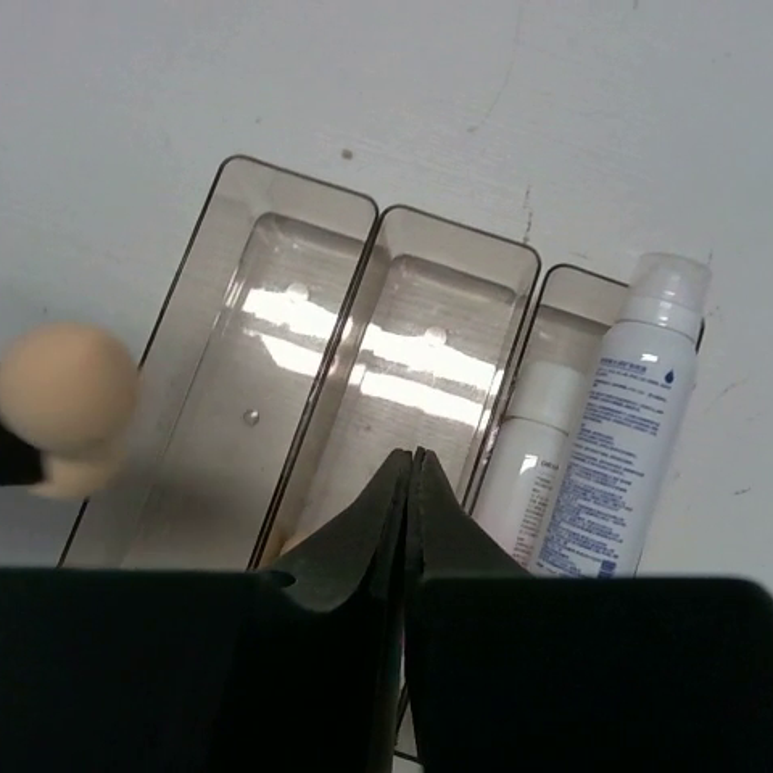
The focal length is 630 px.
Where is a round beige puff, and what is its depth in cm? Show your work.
Pixel: (62, 387)
Endpoints: (18, 435), (115, 338)
Apparent size = √((115 − 18)² + (435 − 338)²) = 137 px
True size ≈ 3.2 cm
Distance from the camera = focal length × true size / apparent size = 630 × 3.2 / 137 = 14.7 cm
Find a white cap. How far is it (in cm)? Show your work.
Pixel: (670, 282)
Endpoints: (633, 283), (703, 302)
Apparent size = √((703 − 633)² + (302 − 283)²) = 73 px
True size ≈ 3.0 cm
Distance from the camera = focal length × true size / apparent size = 630 × 3.0 / 73 = 25.9 cm
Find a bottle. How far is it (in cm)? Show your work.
Pixel: (595, 524)
Endpoints: (584, 407), (675, 436)
Apparent size = √((675 − 584)² + (436 − 407)²) = 96 px
True size ≈ 3.8 cm
Distance from the camera = focal length × true size / apparent size = 630 × 3.8 / 96 = 24.9 cm
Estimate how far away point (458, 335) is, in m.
0.346
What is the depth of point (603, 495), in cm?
25.3
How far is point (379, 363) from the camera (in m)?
0.343
